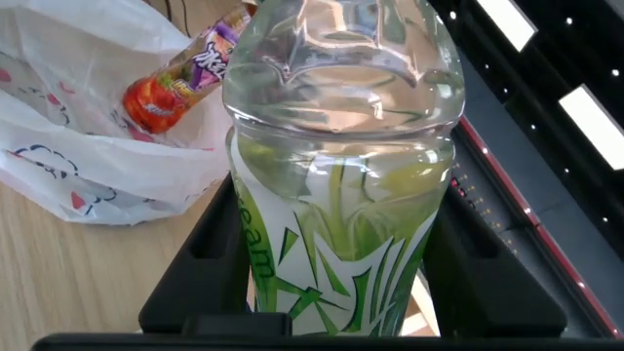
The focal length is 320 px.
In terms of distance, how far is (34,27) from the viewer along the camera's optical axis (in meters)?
0.286

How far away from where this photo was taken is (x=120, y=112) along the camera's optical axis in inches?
13.63

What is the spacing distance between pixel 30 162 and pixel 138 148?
0.200 ft

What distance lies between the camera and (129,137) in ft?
1.093

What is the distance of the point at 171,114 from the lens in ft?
1.202

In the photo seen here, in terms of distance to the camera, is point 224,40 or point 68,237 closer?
point 68,237

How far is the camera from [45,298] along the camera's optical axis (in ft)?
0.626

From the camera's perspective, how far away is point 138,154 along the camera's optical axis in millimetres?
237

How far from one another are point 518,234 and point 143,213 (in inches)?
80.64

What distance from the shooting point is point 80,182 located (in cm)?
22.9

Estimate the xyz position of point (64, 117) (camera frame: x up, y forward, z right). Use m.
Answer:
(0.051, 0.273, -0.210)

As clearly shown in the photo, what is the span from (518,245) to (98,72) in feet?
6.922

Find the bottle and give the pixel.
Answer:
(340, 146)

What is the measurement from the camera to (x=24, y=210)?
207 mm

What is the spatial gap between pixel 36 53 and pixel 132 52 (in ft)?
0.323

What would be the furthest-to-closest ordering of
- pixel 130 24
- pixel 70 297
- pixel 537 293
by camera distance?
pixel 130 24 > pixel 70 297 > pixel 537 293

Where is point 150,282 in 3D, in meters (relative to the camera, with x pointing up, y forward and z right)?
(-0.087, 0.263, -0.132)

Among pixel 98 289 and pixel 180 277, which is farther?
pixel 98 289
